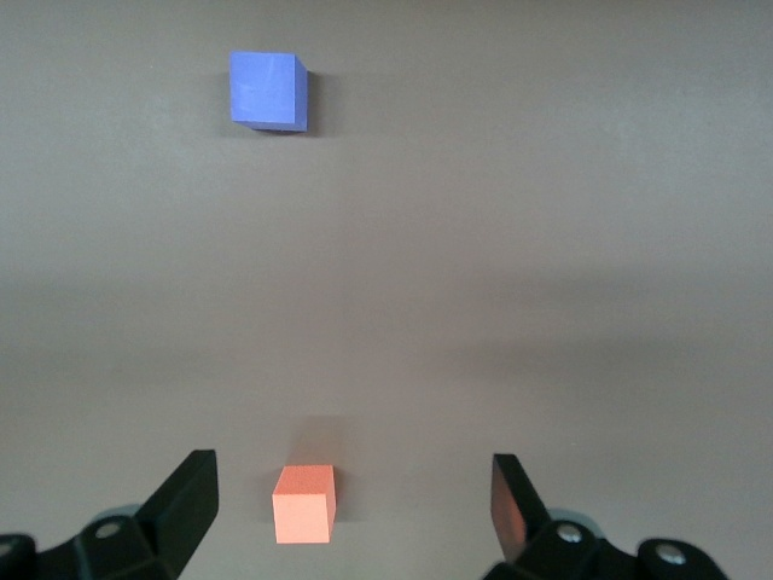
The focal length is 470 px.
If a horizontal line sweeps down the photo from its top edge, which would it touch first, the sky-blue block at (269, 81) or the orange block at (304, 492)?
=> the sky-blue block
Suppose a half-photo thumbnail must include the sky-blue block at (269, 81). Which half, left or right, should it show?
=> left
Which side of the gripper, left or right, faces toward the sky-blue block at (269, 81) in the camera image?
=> left
